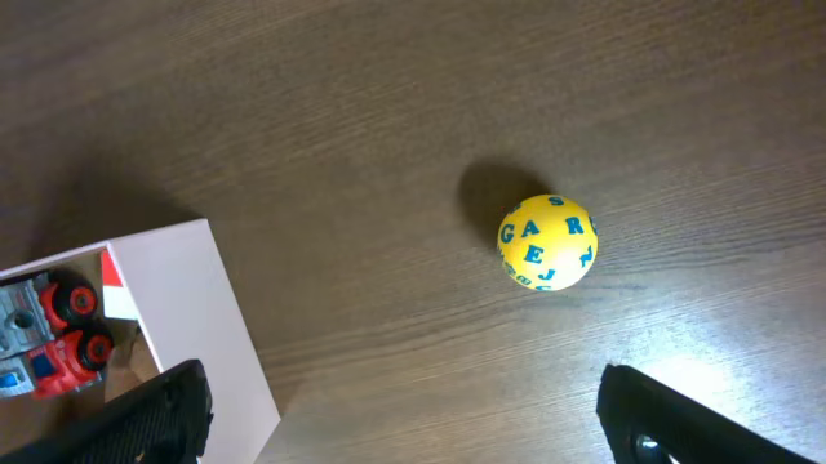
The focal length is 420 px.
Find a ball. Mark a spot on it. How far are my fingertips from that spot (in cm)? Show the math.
Where the fingertips would meet: pixel (408, 384), depth ≈ 9.5 cm
Ball: pixel (549, 245), depth ≈ 26.1 cm
Forward = object depth - fingertip depth = 26.1 - 9.5 = 16.6 cm
Right of the fingertips ≈ 8.7 cm
Down from the fingertips ≈ -2.5 cm
Distance = √(forward² + right² + down²) = √(16.6² + 8.7² + (-2.5)²) = 18.9 cm
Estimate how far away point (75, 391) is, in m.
0.372
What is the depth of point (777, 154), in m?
0.303
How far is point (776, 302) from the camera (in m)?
0.319
